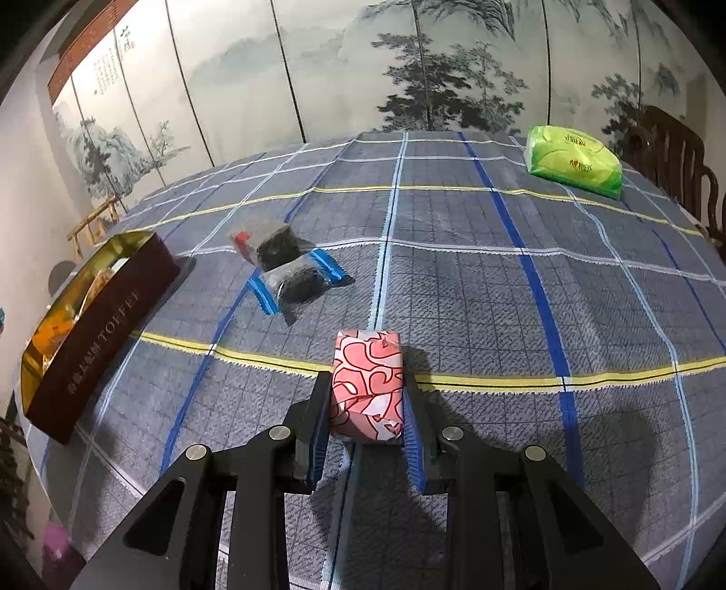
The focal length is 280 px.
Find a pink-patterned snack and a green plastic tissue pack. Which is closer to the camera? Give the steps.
Pink-patterned snack: at (366, 400), depth: about 10.5 cm
Green plastic tissue pack: at (561, 154), depth: about 23.5 cm
Comparison: 10.5 < 23.5
Answer: pink-patterned snack
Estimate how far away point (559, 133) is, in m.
0.24
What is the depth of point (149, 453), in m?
0.12
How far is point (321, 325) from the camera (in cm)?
16.5
